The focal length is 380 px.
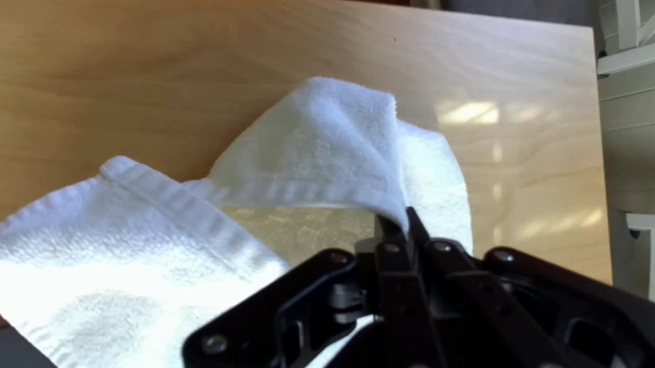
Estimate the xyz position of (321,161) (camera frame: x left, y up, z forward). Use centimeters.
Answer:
(0.5, 1.2, 18.8)

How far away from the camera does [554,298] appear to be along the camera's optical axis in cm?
10.5

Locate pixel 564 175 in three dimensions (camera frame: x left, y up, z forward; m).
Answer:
(-0.212, 0.010, 0.340)

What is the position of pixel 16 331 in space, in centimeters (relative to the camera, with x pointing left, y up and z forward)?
(13.9, -6.5, 16.7)

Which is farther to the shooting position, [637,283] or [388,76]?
[637,283]

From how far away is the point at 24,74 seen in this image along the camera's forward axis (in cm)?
18.9

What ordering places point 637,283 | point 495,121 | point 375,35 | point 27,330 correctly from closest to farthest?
point 27,330, point 375,35, point 495,121, point 637,283

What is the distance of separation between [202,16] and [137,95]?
6.0cm

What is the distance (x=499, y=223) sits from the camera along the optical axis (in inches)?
12.27

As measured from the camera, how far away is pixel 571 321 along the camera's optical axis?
0.335 feet

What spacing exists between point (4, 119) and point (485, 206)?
0.316 m

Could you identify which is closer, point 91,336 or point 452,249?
point 452,249

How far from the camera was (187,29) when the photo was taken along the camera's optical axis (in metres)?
0.218

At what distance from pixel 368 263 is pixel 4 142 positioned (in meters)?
0.190

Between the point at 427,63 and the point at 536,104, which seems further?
the point at 536,104

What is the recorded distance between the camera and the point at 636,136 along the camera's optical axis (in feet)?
3.044

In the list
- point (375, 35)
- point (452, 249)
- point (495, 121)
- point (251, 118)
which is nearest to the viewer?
point (452, 249)

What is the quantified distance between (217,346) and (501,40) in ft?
1.069

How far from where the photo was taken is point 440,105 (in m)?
0.289

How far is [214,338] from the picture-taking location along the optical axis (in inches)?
3.41

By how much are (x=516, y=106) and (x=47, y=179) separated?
0.335 meters

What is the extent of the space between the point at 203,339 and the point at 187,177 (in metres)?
0.148

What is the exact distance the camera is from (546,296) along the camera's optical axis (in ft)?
0.350
